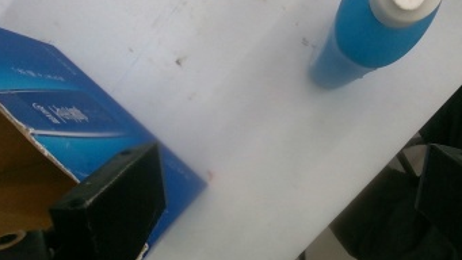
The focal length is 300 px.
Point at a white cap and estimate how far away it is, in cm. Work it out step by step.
Pixel: (401, 2)
Endpoints: (370, 5), (436, 5)
Size in the image = 436 - 370 = 66 px
Actual size ≈ 3.0 cm
Depth = focal length · actual size / size in the image = 300 · 3.0 / 66 = 13.6 cm
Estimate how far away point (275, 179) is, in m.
0.347
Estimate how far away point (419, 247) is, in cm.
42.9
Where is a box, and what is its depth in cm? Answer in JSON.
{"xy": [53, 126], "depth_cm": 21.4}
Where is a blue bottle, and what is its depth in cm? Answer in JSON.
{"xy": [386, 12], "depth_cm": 14.4}
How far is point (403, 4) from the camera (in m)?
0.134
